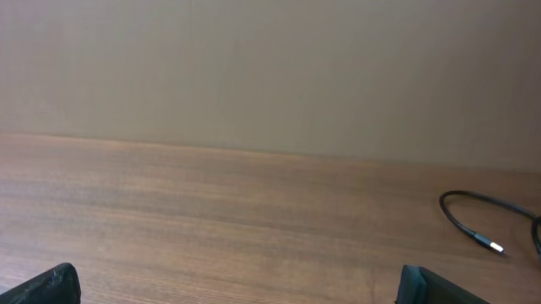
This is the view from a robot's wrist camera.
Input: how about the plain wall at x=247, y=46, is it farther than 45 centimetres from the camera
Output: Yes
